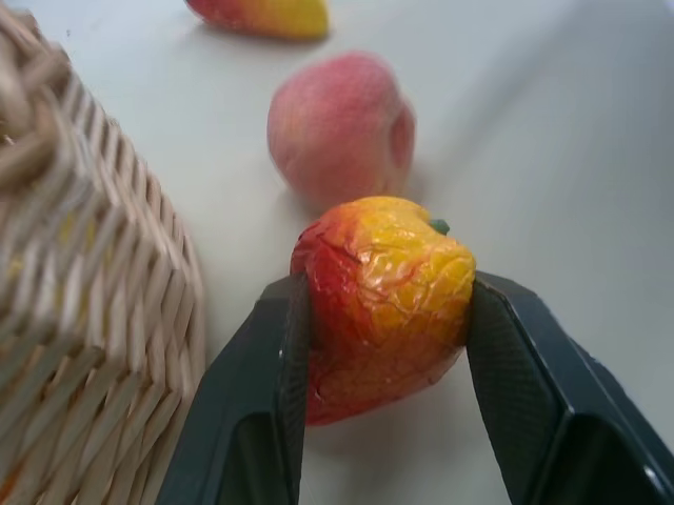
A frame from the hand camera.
> To pick up the fruit, how wide is it across?
(A) 1.6 cm
(B) 3.4 cm
B
> What is the distance between the camera and the fruit?
(A) 8.4 cm
(B) 4.3 cm
A
> Okay, and how long is the fruit?
(A) 4.9 cm
(B) 7.6 cm
A
